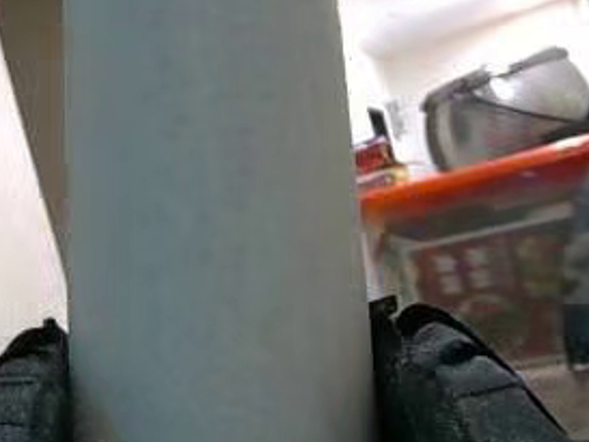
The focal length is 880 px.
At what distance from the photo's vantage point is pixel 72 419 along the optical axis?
0.083 m

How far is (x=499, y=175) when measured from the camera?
46.79 inches

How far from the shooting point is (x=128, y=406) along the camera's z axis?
0.080 m

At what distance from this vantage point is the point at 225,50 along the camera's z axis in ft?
0.278

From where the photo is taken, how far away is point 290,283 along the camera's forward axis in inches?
3.27

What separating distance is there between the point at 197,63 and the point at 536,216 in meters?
1.130

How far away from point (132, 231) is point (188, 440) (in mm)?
20

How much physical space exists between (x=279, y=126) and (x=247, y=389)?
0.083 feet

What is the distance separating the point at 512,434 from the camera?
0.073m

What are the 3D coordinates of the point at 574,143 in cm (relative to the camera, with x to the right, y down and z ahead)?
(33.7, -9.3, 115.8)

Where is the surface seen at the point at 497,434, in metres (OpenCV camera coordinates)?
(0.016, 0.017, 0.073)

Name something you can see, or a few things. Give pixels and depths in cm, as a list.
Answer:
- leg (221, 182): 8.3 cm

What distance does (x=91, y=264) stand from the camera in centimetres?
8.6

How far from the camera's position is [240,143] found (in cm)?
8.4
